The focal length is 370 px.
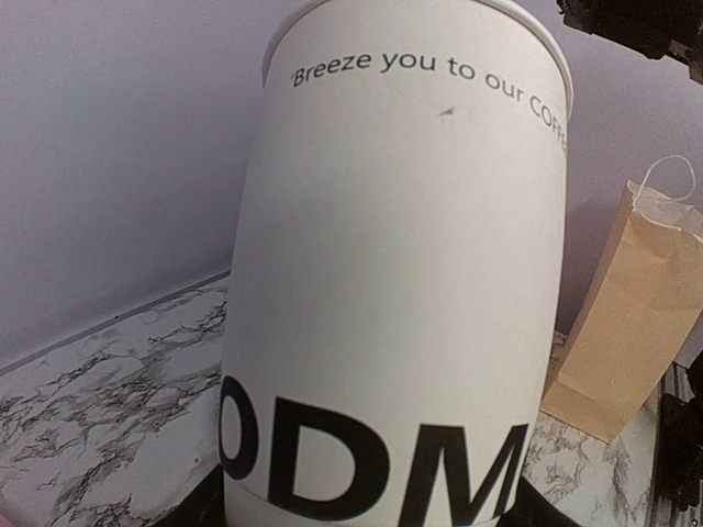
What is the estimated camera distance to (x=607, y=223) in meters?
0.517

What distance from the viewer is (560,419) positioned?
389 mm

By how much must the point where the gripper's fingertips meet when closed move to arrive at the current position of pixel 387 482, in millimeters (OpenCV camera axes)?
(3, -23, -45)

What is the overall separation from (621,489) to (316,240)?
17.91 inches

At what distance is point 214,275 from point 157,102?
1.018 feet

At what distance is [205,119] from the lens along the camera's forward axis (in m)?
0.517

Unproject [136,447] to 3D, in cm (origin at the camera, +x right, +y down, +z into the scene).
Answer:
(-23.0, 18.3, 30.9)

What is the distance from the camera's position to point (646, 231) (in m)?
0.270

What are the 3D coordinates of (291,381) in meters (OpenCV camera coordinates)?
(-0.010, 0.017, 0.053)

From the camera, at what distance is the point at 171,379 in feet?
1.315

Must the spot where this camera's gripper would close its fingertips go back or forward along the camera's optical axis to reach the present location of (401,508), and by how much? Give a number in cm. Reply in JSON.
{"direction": "back", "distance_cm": 4.6}

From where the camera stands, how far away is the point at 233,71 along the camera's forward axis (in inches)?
20.34

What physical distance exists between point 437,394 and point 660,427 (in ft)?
1.817

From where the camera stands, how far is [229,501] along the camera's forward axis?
0.202 feet

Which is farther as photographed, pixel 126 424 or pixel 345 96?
pixel 126 424

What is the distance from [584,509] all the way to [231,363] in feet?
1.327

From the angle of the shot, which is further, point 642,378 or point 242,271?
point 642,378

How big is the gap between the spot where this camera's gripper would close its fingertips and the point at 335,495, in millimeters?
49

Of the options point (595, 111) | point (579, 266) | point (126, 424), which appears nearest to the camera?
point (126, 424)

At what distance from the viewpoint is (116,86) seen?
38.5 centimetres

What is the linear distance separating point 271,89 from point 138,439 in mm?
392

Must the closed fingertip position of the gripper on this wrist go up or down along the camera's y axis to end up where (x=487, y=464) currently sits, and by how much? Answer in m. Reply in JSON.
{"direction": "up", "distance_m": 0.022}

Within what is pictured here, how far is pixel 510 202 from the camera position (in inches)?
2.15

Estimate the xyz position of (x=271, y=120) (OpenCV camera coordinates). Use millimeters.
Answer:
(-17, -29, 67)

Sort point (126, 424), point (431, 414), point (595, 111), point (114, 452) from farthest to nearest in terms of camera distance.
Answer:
point (595, 111) > point (126, 424) > point (114, 452) > point (431, 414)

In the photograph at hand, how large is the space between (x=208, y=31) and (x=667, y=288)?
671mm
